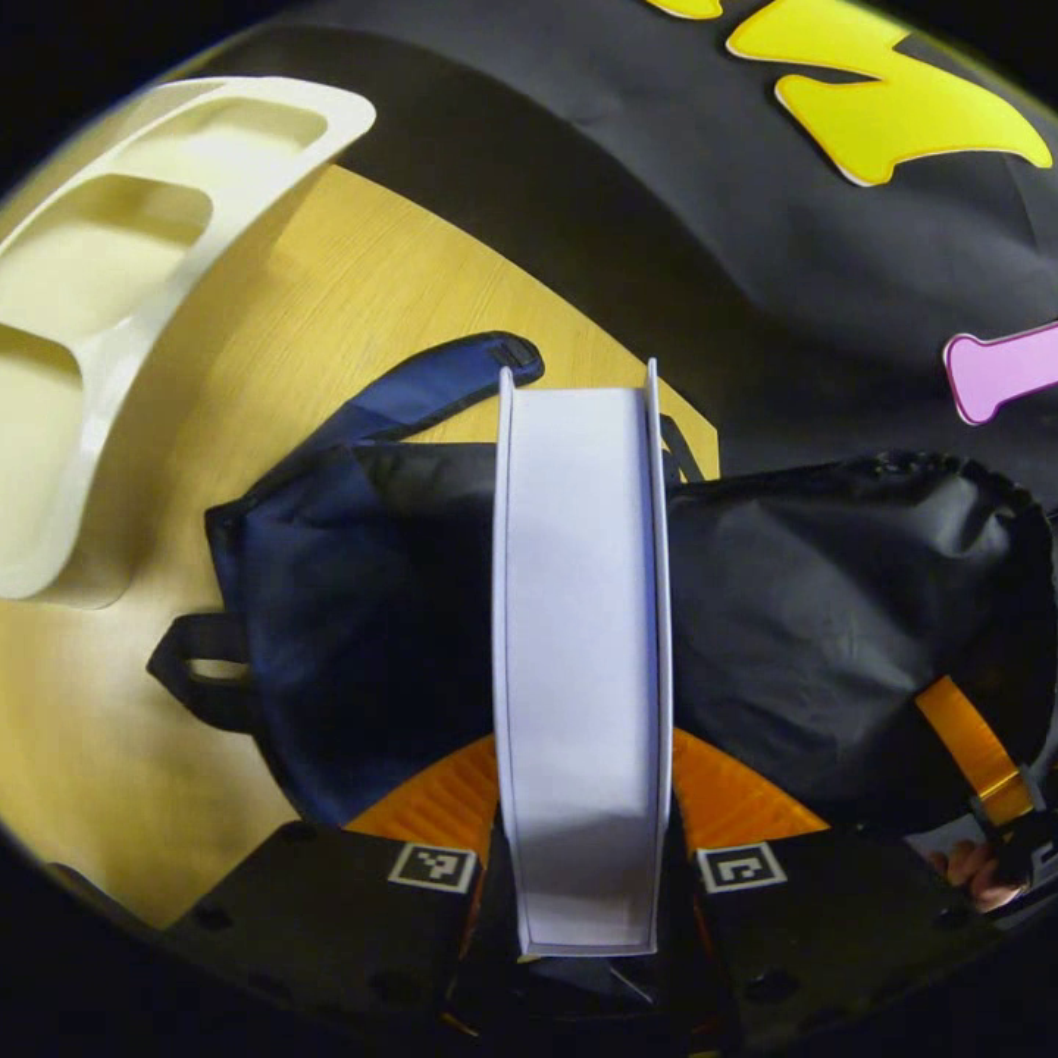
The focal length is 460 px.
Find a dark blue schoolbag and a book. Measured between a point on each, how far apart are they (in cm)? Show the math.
Dark blue schoolbag: pixel (351, 588), depth ~ 21.5 cm
Book: pixel (578, 616), depth ~ 10.2 cm
Difference across the image ~ 12.3 cm
Depth difference = 21.5 - 10.2 = 11.3 cm
Distance = sqrt(difference across the image**2 + depth difference**2) = sqrt(12.3**2 + 11.3**2) = 16.7 cm
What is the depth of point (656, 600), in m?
0.101
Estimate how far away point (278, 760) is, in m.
0.171
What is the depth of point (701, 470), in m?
0.588
